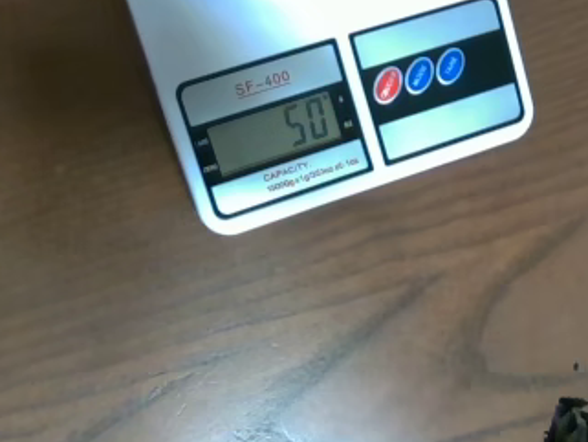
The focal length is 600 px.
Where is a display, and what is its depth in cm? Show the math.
Position in the image: (292, 129)
Endpoints: (216, 153), (336, 114)
Apparent span = √((336 − 216)² + (153 − 114)²) = 126 px
True span ≈ 5.1 cm
Depth = focal length × true span ÷ apparent span = 600 × 5.1 ÷ 126 = 24.3 cm
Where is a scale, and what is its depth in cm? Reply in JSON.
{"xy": [325, 24], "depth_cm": 23.7}
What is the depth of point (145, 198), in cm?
24.7
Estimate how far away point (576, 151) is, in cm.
27.7
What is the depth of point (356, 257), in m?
0.260
